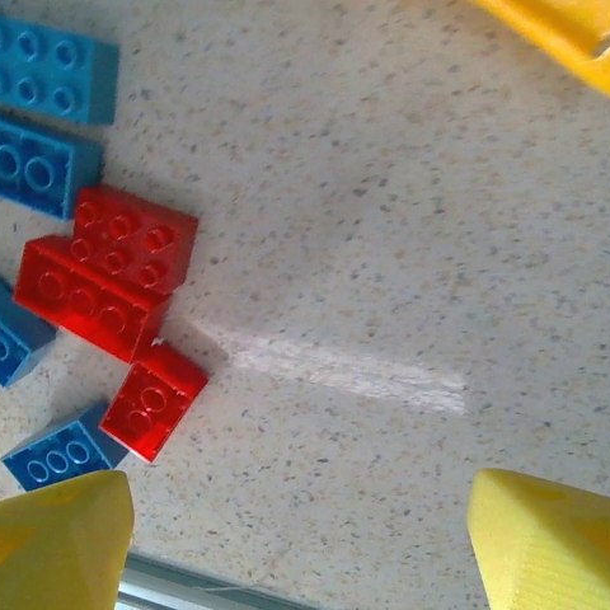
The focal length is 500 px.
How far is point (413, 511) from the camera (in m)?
0.243
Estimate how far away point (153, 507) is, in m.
0.284
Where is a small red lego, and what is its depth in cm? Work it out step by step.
Position in the image: (139, 240)
Edge pixels: (76, 219), (188, 261)
Size in pixels = sqrt((188 - 76)**2 + (261 - 219)**2) = 120 px
Real size ~ 4.9 cm
Distance = focal length * real size / size in pixels = 500 * 4.9 / 120 = 20.4 cm
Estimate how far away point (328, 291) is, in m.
0.215
